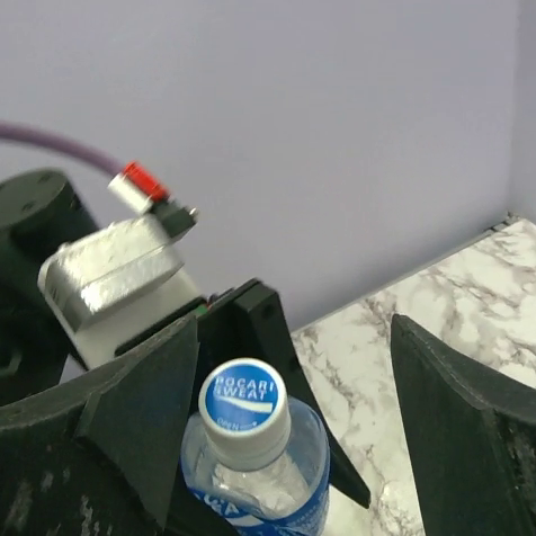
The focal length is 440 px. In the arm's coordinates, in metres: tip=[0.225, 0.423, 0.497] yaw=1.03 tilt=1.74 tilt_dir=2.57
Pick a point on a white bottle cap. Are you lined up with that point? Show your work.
White bottle cap: pixel (242, 398)
Spot straight below the gripper: (327, 427)
Gap right in the picture ≈ -0.018 m
Gap up in the picture ≈ -0.019 m, after correcting for the viewing angle (in raw pixels, the point is above the landing spot)
Picture right, in the arm's axes = (cos(yaw), sin(yaw)) = (cos(1.03), sin(1.03)) = (0.515, 0.857)
Picture up, in the arm's axes = (-sin(yaw), cos(yaw)) = (-0.857, 0.515)
Move = gap right × picture right + gap up × picture up = -0.018 × (0.515, 0.857) + (-0.019) × (-0.857, 0.515) = (0.007, -0.025) m
Target = tip + move = (0.225, 0.423) + (0.007, -0.025) = (0.232, 0.398) m
Length of the move = √(0.007² + (-0.025)²) = 0.026 m
Lined up (within 0.02 m)? 0.026 ≥ 0.02, so no
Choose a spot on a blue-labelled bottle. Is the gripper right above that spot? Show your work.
Blue-labelled bottle: pixel (255, 448)
Spot straight below the gripper: (327, 427)
Gap right in the picture ≈ -0.017 m
Gap up in the picture ≈ -0.030 m
Picture right, in the arm's axes = (cos(yaw), sin(yaw)) = (cos(1.03), sin(1.03)) = (0.515, 0.857)
Picture up, in the arm's axes = (-sin(yaw), cos(yaw)) = (-0.857, 0.515)
Move = gap right × picture right + gap up × picture up = -0.017 × (0.515, 0.857) + (-0.030) × (-0.857, 0.515) = (0.017, -0.030) m
Target = tip + move = (0.225, 0.423) + (0.017, -0.030) = (0.242, 0.393) m
Length of the move = √(0.017² + (-0.030)²) = 0.034 m
Lined up (within 0.02 m)? 0.034 ≥ 0.02, so no
